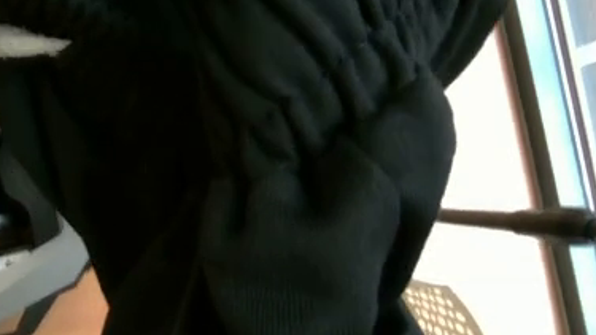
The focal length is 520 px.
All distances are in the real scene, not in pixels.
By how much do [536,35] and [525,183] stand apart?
343 mm

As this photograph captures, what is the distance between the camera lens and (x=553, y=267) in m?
1.37

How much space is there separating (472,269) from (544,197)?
0.787 feet

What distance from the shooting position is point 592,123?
1320 mm

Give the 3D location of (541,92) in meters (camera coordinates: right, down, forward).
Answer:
(0.557, -0.169, 1.274)

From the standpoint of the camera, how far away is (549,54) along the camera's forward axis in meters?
1.29

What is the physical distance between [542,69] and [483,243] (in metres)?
0.43

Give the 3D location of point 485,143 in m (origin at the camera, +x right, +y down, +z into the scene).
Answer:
(0.434, -0.052, 1.268)

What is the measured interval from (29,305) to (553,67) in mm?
1251

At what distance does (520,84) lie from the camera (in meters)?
1.30

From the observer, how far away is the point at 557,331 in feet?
4.49

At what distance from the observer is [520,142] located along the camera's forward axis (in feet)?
4.22

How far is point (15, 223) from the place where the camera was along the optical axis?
2.953 feet

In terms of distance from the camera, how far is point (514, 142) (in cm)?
128.1

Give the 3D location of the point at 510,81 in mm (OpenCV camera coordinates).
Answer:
(495, -198, 1289)

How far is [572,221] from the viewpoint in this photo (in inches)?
16.70
